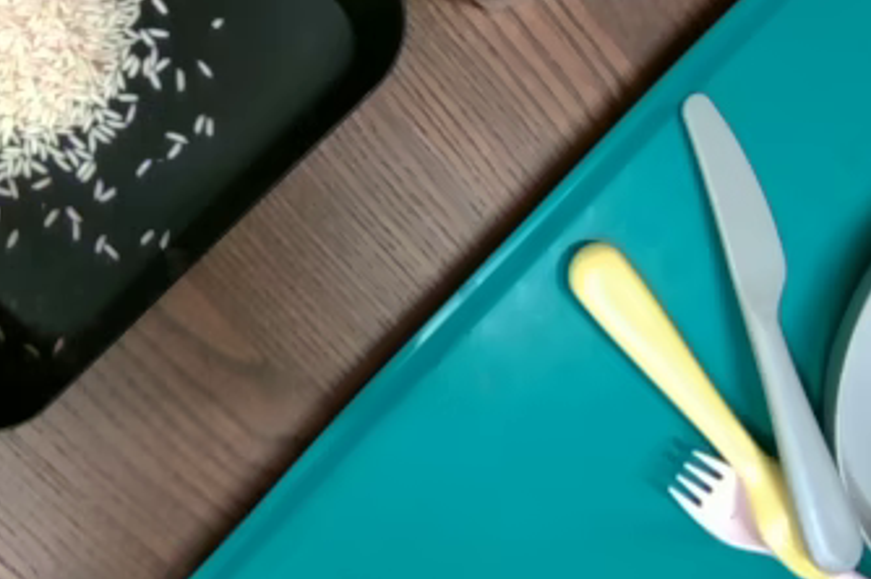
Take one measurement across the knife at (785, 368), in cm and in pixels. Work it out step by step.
Actual size: about 17.6 cm
Edges: (708, 96), (843, 573)
Size in pixels = sqrt((843 - 708)^2 + (573 - 96)^2) = 496 px
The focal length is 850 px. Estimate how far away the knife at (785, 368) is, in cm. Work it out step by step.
Depth = focal length * actual size / size in pixels = 850 * 17.6 / 496 = 30.2 cm
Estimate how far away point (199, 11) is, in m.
0.269
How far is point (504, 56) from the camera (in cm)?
28.4
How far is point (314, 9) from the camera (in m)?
0.273
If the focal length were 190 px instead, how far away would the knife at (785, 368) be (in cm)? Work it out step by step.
Depth = focal length * actual size / size in pixels = 190 * 17.6 / 496 = 6.7 cm
